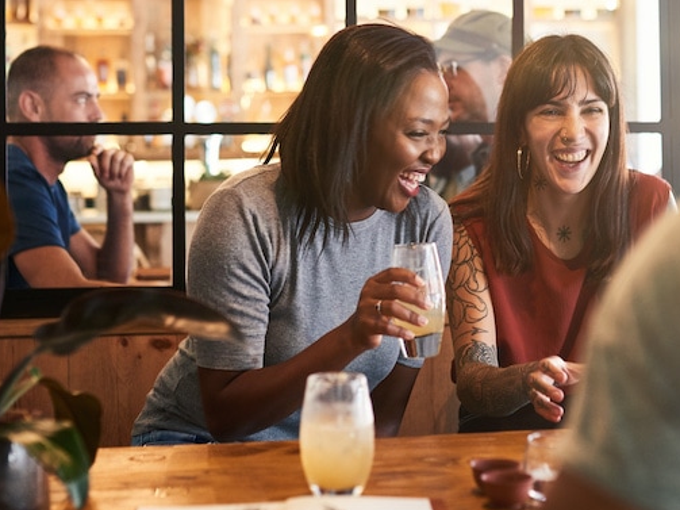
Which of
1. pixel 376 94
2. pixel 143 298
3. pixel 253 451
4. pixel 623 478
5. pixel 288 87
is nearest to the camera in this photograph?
pixel 623 478

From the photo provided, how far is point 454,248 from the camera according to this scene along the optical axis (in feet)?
7.74

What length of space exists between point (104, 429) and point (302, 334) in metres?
1.03

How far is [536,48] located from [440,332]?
33.5 inches

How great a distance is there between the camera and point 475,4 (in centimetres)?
326

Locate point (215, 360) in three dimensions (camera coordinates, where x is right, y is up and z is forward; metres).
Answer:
(-0.21, -0.17, 1.95)

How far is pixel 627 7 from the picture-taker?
3.28m

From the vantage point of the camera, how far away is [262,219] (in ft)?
6.74

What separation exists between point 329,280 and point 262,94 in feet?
4.98

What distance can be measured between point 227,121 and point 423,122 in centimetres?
119

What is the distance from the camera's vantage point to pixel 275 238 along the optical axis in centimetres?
206

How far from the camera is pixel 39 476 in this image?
1.35 m

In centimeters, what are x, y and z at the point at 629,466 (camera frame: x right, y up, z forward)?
(18, -13, 70)

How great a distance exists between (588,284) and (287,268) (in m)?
0.64

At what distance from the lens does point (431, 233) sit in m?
2.29

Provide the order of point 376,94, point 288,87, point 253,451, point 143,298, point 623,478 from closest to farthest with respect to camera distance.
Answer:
point 623,478, point 143,298, point 253,451, point 376,94, point 288,87

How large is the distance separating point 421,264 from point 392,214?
0.53 meters

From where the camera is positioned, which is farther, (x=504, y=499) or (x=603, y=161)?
(x=603, y=161)

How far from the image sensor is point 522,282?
2.33 metres

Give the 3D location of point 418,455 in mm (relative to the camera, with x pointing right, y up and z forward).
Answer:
(116, -295, 1719)

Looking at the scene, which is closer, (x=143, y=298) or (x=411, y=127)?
(x=143, y=298)

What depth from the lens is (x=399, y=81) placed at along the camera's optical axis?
82.3 inches
